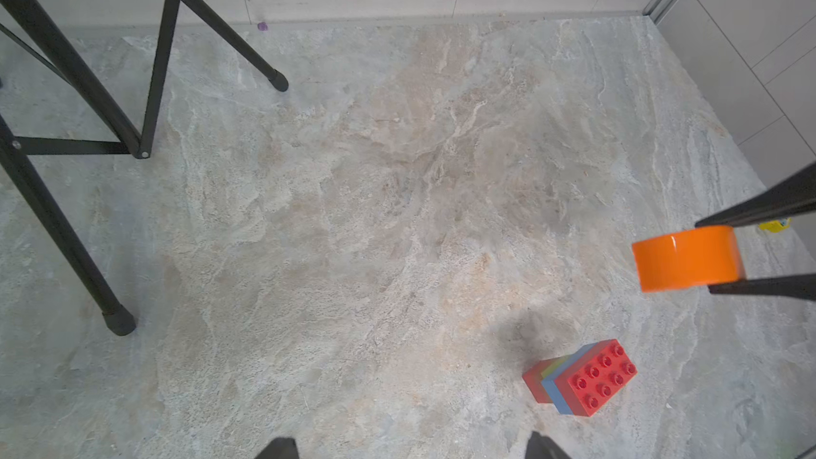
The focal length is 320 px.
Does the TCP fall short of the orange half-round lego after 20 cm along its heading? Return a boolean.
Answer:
False
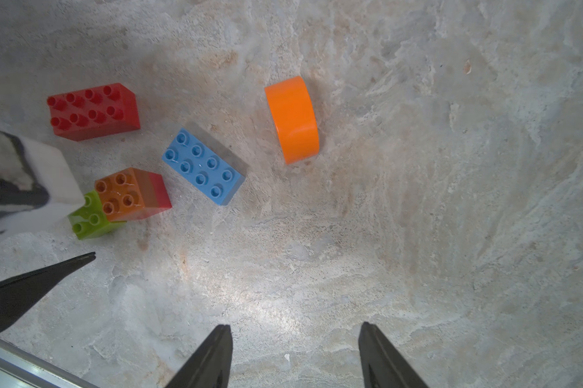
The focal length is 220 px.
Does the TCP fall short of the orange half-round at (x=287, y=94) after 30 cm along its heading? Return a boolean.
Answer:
False
